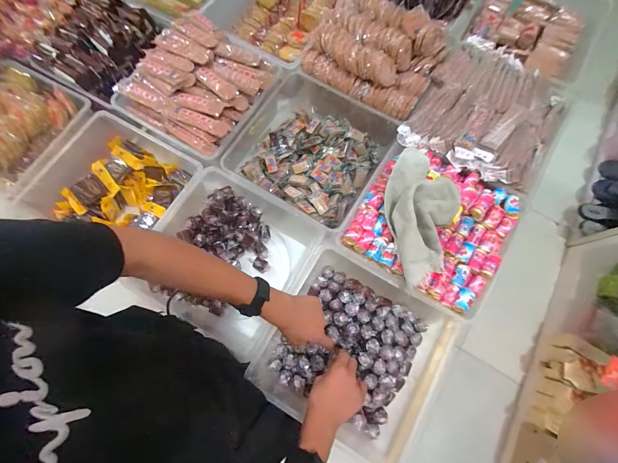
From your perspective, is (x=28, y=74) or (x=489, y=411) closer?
(x=28, y=74)

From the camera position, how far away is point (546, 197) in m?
1.263

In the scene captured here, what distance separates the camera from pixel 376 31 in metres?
0.610

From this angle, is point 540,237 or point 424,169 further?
point 540,237

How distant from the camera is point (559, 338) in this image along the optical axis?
103.6 cm

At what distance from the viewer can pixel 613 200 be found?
3.695 feet

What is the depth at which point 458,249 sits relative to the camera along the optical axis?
565 mm

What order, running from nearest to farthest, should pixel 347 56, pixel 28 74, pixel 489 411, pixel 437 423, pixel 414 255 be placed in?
pixel 414 255 < pixel 347 56 < pixel 28 74 < pixel 489 411 < pixel 437 423

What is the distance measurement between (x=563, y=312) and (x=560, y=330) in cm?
7.5

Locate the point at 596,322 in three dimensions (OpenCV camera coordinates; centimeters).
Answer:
(100.2, 31.7, 102.6)

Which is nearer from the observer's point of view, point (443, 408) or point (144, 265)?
point (144, 265)

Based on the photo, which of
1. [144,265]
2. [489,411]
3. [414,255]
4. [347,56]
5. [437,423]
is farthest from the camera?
[437,423]

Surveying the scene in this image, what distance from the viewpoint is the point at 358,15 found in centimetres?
63.1

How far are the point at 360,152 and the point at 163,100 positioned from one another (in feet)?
1.520

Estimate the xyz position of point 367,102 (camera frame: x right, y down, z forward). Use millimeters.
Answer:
(128, -281, 640)

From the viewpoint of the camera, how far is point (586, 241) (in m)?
1.150

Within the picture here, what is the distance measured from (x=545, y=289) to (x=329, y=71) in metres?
1.170

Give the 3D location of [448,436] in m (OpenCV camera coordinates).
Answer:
(0.557, 0.817, 1.172)

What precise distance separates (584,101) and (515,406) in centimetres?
135.5

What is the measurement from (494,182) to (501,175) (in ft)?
0.068

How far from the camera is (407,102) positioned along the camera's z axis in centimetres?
61.4

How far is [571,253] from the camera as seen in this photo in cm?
118.6

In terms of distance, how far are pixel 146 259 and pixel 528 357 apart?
1.345 meters
